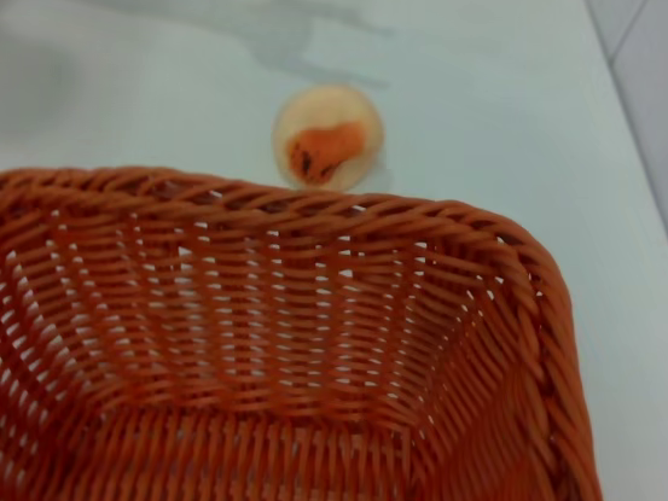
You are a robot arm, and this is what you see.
Query: Estimate the camera's range to the spot at (334, 413). Measure in centimeters. Round it. Leave out the unit.
Result: 32
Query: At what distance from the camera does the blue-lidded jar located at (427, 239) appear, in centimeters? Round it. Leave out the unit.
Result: No blue-lidded jar in view
Query: How far does the camera sit from the spot at (632, 487), in centimeters? Round it. Leave out the unit.
Result: 33
Query: Tell me which of the orange basket located at (263, 374) and the spot at (250, 242) sits nearer to the lens.
Result: spot at (250, 242)
